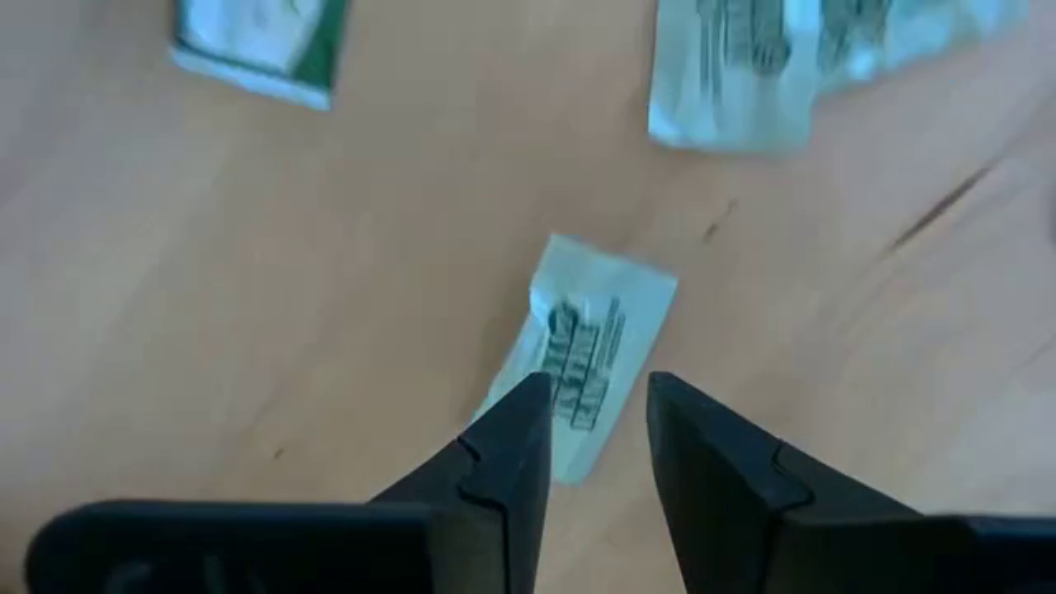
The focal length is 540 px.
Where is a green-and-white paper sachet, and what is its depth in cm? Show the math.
Position in the image: (599, 297)
Edge pixels: (518, 338), (631, 385)
Span in the image = sqrt((631 - 518)^2 + (385 - 338)^2) = 122 px
Physical span: about 3.2 cm
Depth = focal length * physical span / span in the image = 540 * 3.2 / 122 = 14.2 cm
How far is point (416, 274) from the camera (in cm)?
14.0
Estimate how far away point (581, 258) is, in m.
0.135
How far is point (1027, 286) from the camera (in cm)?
12.8
